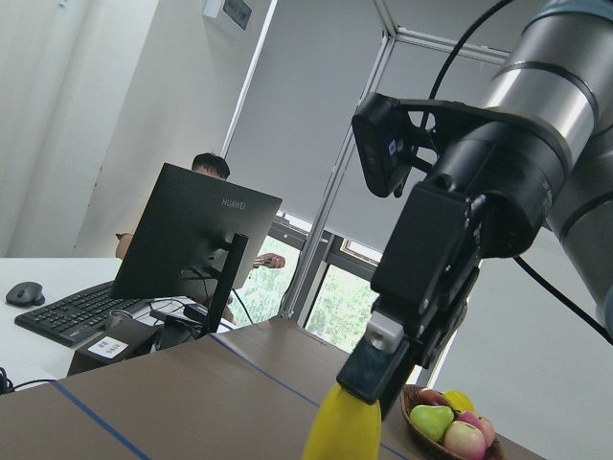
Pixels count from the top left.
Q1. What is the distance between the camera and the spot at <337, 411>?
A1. 22.3 cm

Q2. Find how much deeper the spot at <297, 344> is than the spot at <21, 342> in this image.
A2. 30.6 cm

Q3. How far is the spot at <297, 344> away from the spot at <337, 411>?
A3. 101.7 cm

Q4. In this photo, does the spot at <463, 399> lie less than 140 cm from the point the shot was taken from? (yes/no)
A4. yes

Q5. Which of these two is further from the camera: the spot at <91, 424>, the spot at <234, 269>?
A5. the spot at <234, 269>

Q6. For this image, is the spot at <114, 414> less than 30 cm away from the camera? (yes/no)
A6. no

